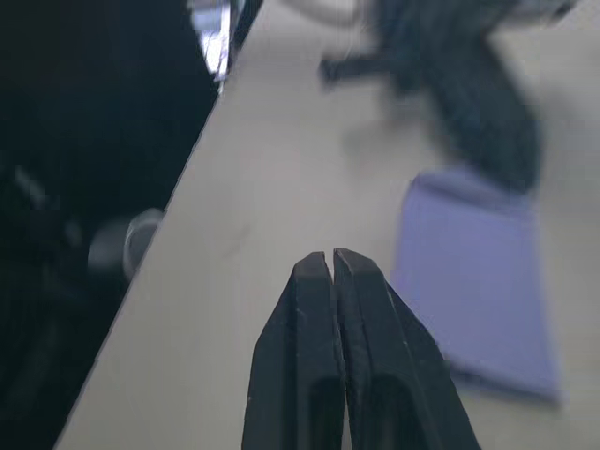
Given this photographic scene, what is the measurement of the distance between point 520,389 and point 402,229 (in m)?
0.067

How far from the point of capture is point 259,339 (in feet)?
0.215

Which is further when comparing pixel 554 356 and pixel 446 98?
pixel 446 98

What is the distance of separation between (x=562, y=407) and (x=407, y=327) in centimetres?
9.0

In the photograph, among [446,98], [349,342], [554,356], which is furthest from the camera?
[446,98]

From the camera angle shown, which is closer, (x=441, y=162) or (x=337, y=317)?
(x=337, y=317)

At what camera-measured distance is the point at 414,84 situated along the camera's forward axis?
0.179m

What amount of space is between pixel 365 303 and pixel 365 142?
0.139 m

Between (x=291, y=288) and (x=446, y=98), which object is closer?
(x=291, y=288)

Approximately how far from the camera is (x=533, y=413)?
11.4 centimetres

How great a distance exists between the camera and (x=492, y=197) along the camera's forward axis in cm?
15.6

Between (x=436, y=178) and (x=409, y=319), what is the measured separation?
0.354 feet

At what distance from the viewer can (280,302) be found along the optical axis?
0.074 meters

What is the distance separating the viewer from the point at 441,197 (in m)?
0.156

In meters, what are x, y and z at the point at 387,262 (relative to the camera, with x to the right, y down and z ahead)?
(0.035, 0.017, 0.149)

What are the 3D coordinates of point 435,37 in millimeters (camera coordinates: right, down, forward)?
(62, -84, 166)

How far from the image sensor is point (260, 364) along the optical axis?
0.202 ft

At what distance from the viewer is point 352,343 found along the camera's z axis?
65mm

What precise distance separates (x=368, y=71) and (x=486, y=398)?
0.479 feet

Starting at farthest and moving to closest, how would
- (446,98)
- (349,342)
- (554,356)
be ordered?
(446,98), (554,356), (349,342)

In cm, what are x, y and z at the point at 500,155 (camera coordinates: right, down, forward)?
(8.8, -3.0, 16.0)

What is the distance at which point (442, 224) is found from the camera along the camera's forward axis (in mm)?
149
